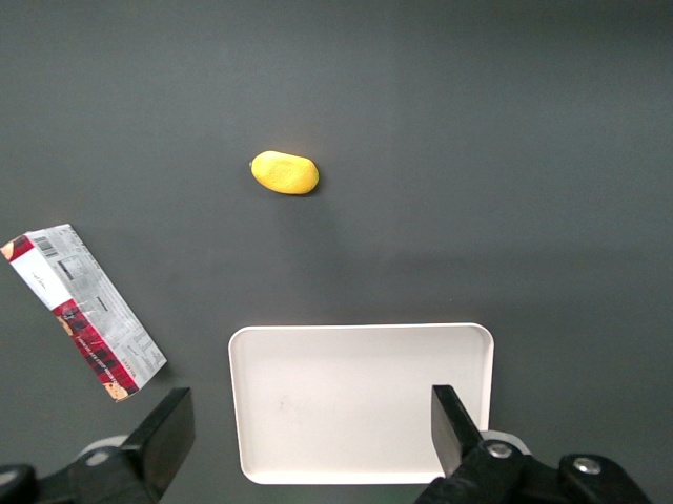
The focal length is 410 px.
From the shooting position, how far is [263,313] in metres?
0.579

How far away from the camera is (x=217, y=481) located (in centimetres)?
64.6

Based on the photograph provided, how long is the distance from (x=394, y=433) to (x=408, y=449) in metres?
0.037

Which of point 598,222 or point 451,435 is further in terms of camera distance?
point 598,222

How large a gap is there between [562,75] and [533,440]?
1.690ft

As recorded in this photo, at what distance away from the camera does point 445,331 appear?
57.5 centimetres

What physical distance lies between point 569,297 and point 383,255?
26.5cm

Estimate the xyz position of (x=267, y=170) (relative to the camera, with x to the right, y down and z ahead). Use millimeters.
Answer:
(-87, -105, 494)

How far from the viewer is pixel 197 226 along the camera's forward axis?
55.3cm

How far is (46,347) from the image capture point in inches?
23.70

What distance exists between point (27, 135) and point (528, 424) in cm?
80.8

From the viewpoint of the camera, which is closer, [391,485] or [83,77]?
[83,77]

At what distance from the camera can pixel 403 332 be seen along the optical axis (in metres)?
0.577

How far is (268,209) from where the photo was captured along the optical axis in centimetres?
54.5

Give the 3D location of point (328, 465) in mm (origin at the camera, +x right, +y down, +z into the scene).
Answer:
(-17, 325, 633)

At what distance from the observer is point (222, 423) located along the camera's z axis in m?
0.621

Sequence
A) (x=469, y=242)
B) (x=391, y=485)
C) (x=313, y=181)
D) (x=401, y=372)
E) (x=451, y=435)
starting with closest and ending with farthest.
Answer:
(x=451, y=435) < (x=313, y=181) < (x=469, y=242) < (x=401, y=372) < (x=391, y=485)

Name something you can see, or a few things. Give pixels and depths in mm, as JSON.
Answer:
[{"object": "tray", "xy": [358, 366], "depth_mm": 592}, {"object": "box", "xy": [83, 310], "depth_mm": 506}]
